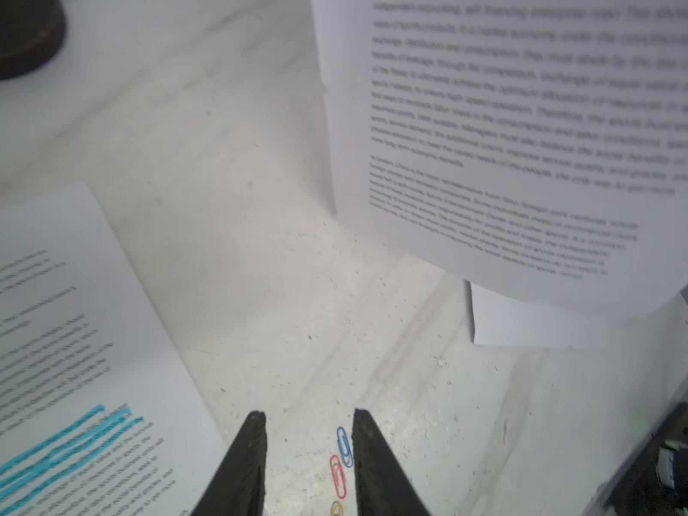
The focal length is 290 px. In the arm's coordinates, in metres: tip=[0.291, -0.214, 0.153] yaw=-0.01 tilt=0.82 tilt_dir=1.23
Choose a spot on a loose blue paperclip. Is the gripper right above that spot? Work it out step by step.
Loose blue paperclip: pixel (343, 446)
Going straight down, the gripper lands at: (244, 384)
Error right in the picture: about 0.080 m
Error up in the picture: about -0.045 m
Picture right, in the arm's axes = (cos(yaw), sin(yaw)) = (cos(-0.01), sin(-0.01)) = (1.000, -0.010)
Picture up, in the arm's axes = (-sin(yaw), cos(yaw)) = (0.010, 1.000)
Move = error right * picture right + error up * picture up = 0.080 * (1.000, -0.010) + (-0.045) * (0.010, 1.000) = (0.080, -0.046) m
New position = tip + move = (0.291, -0.214) + (0.080, -0.046) = (0.371, -0.260) m
Length of the move = sqrt(0.080^2 + (-0.046)^2) = 0.092 m
Lined up (within 0.02 m)? 0.092 >= 0.02, so no
